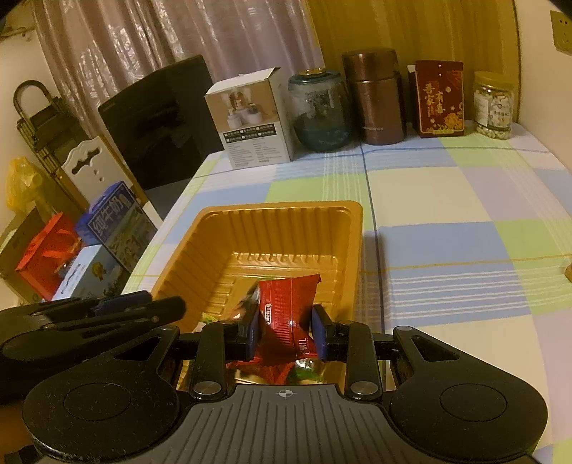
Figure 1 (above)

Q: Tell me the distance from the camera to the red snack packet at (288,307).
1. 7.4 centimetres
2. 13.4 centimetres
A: 2
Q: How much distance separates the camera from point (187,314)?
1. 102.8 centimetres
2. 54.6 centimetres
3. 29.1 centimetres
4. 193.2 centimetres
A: 3
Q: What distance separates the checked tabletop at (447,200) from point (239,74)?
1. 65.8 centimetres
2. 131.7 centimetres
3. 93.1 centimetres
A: 2
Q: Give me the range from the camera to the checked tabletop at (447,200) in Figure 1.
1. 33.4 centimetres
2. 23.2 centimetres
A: 1
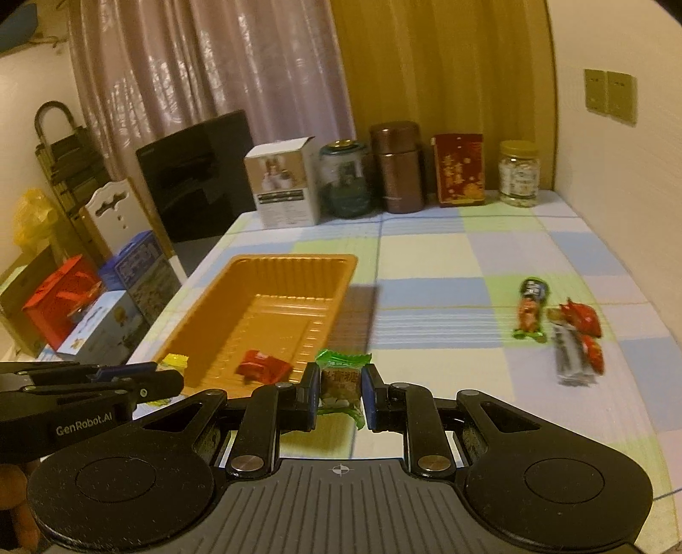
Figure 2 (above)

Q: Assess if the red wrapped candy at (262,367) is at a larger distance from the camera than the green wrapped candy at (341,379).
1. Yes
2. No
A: 1
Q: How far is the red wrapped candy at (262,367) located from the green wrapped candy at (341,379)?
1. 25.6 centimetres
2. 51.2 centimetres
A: 1
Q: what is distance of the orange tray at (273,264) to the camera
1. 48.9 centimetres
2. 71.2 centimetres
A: 1
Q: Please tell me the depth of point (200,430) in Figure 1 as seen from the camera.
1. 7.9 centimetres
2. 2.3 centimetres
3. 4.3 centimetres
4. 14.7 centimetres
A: 3
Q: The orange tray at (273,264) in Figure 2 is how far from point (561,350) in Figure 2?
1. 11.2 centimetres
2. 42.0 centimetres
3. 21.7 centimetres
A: 2
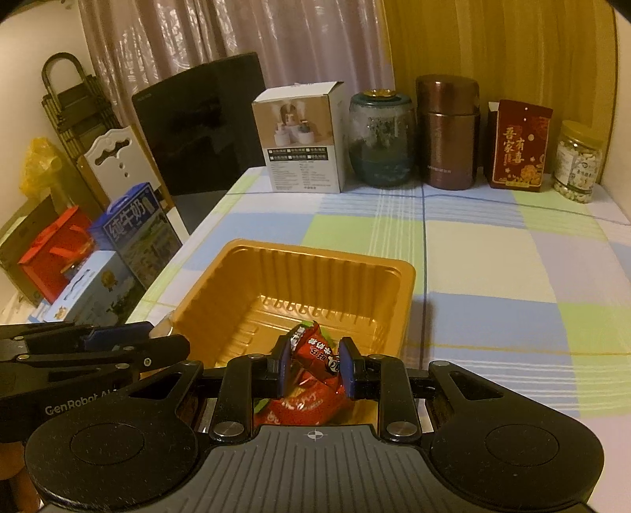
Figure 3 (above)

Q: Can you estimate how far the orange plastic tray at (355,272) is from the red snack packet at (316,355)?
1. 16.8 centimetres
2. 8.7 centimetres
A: 1
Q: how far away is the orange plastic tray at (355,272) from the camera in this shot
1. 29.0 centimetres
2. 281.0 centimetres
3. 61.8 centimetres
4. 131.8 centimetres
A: 1
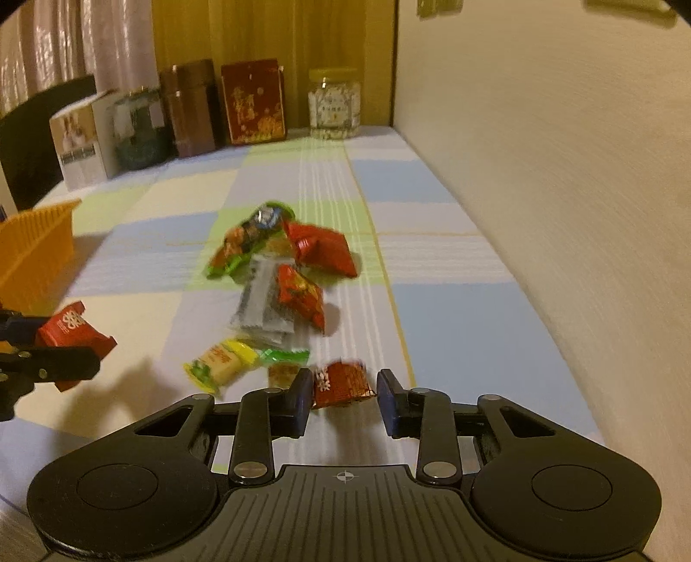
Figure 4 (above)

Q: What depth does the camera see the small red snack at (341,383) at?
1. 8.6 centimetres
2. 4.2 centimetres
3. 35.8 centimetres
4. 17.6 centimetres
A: 4
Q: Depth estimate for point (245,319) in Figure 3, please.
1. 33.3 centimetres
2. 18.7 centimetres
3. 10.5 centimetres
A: 1
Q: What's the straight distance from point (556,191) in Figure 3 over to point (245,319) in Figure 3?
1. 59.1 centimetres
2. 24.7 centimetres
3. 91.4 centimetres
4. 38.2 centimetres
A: 1
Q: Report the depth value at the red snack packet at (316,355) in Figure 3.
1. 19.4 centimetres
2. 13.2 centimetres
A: 2
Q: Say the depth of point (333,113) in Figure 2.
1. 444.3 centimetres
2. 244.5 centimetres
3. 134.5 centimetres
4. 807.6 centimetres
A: 3
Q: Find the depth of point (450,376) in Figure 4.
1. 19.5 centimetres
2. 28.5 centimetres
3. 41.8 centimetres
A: 1
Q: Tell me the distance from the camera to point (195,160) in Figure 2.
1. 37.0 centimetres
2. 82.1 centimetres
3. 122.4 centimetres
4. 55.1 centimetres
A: 2
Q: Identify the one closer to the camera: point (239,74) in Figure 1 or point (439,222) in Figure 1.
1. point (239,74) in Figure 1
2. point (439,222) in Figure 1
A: 2
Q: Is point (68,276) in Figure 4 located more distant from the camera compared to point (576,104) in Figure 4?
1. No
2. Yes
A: 2
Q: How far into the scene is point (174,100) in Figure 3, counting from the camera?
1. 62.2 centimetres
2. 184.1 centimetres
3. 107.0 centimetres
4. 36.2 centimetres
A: 1
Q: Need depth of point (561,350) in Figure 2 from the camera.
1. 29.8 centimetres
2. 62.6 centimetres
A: 1
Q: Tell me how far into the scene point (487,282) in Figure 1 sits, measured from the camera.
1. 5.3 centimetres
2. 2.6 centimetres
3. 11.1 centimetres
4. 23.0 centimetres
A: 4
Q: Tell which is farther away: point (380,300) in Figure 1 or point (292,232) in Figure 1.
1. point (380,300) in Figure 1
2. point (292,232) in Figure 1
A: 2
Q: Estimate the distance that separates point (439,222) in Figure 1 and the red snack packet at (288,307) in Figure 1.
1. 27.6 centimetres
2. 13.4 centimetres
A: 1
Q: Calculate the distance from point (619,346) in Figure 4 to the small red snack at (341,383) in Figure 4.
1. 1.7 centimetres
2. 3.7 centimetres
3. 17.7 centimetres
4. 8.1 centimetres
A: 3
